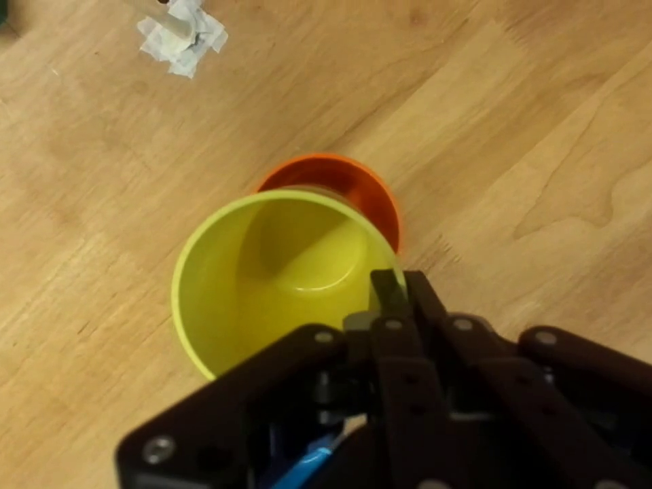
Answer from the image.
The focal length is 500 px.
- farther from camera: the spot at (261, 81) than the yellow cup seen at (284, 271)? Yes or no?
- Yes.
